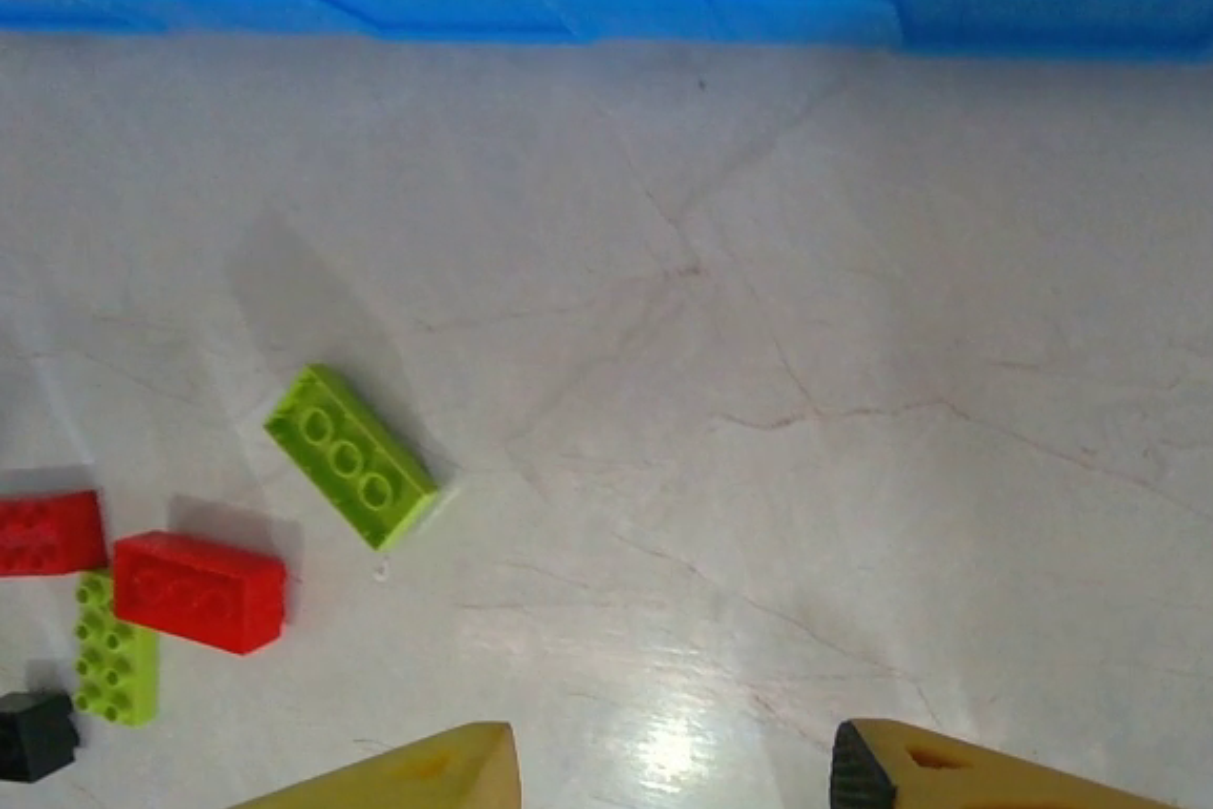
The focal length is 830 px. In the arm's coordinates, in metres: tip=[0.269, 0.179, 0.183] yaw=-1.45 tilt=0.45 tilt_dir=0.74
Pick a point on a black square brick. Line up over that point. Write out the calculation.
Black square brick: at (32, 732)
Where the gripper would land: (821, 514)
Gap right in the image ≈ -0.329 m
Gap up in the image ≈ -0.103 m
Image right, in the arm's axes = (cos(yaw), sin(yaw)) = (cos(-1.45), sin(-1.45)) = (0.121, -0.993)
Image up, in the arm's axes = (-sin(yaw), cos(yaw)) = (0.993, 0.121)
Move = gap right × image right + gap up × image up = -0.329 × (0.121, -0.993) + (-0.103) × (0.993, 0.121) = (-0.142, 0.314) m
Goal = tip + move = (0.269, 0.179) + (-0.142, 0.314) = (0.127, 0.493) m
Distance to move = √((-0.142)² + 0.314²) = 0.345 m
Lined up to begin with (within 0.02 m)? 0.345 ≥ 0.02, so no
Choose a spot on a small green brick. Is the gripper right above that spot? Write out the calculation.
Small green brick: at (112, 648)
Where the gripper would land: (821, 514)
Gap right in the image ≈ -0.284 m
Gap up in the image ≈ -0.064 m
Image right, in the arm's axes = (cos(yaw), sin(yaw)) = (cos(-1.45), sin(-1.45)) = (0.121, -0.993)
Image up, in the arm's axes = (-sin(yaw), cos(yaw)) = (0.993, 0.121)
Move = gap right × image right + gap up × image up = -0.284 × (0.121, -0.993) + (-0.064) × (0.993, 0.121) = (-0.098, 0.274) m
Goal = tip + move = (0.269, 0.179) + (-0.098, 0.274) = (0.171, 0.453) m
Distance to move = √((-0.098)² + 0.274²) = 0.291 m
Lined up (within 0.02 m)? 0.291 ≥ 0.02, so no
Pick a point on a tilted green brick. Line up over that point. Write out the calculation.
Tilted green brick: at (352, 454)
Where the gripper would land: (821, 514)
Gap right in the image ≈ -0.163 m
Gap up in the image ≈ 0.017 m
Image right, in the arm's axes = (cos(yaw), sin(yaw)) = (cos(-1.45), sin(-1.45)) = (0.121, -0.993)
Image up, in the arm's axes = (-sin(yaw), cos(yaw)) = (0.993, 0.121)
Move = gap right × image right + gap up × image up = -0.163 × (0.121, -0.993) + 0.017 × (0.993, 0.121) = (-0.003, 0.164) m
Goal = tip + move = (0.269, 0.179) + (-0.003, 0.164) = (0.266, 0.343) m
Distance to move = √((-0.003)² + 0.164²) = 0.164 m
Lined up to begin with (within 0.02 m)? 0.164 ≥ 0.02, so no
